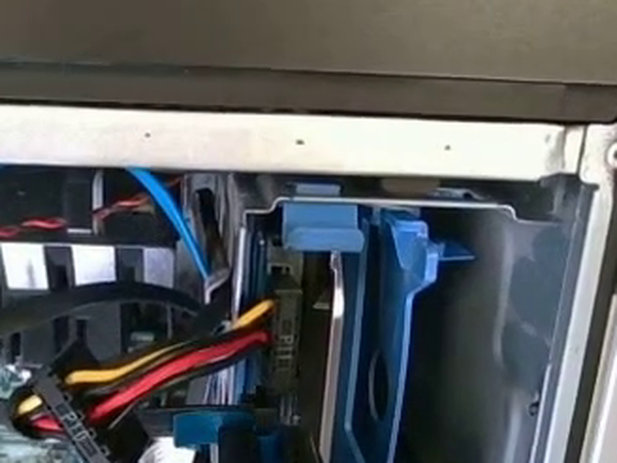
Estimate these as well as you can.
camera depth of point x=499, y=396 = 0.20 metres
camera depth of point x=459, y=343 = 0.22 metres
camera depth of the disk located at x=315, y=345 = 0.17 metres
camera depth of point x=305, y=10 = 0.13 metres
camera depth of point x=508, y=211 = 0.17 metres
camera depth of point x=204, y=224 = 0.23 metres
point x=296, y=364 depth value = 0.17 metres
